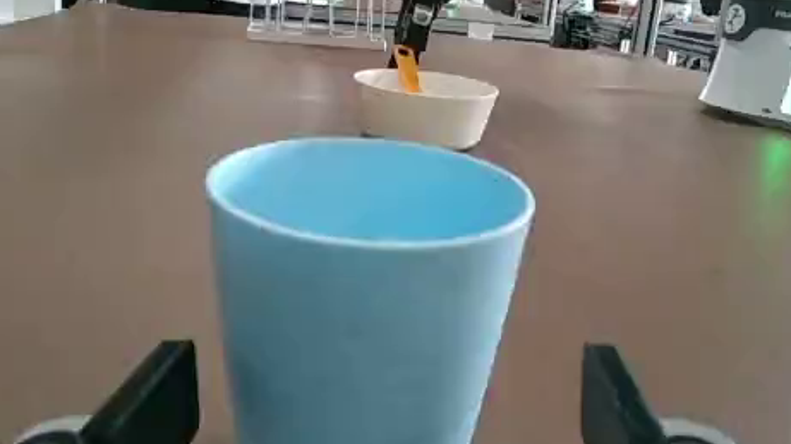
Question: fingertips to the cup @ (366, 335) under 5 cm? Reply YES or NO.
Answer: YES

